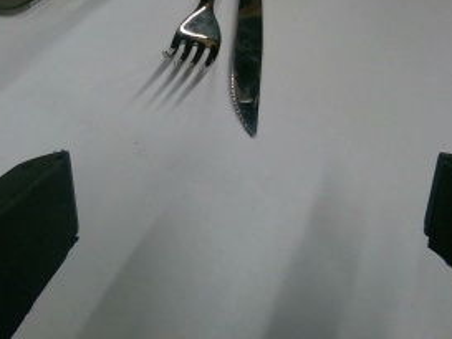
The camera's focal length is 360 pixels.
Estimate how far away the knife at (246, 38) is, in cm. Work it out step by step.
Real size: about 1.4 cm
Endpoints: (236, 38), (263, 39)
Apparent size = sqrt((263 - 236)^2 + (39 - 38)^2) = 27 px
Distance from the camera = focal length * real size / apparent size = 360 * 1.4 / 27 = 18.7 cm
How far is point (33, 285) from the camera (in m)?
0.071
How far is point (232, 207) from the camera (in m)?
0.131
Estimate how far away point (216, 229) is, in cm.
12.5
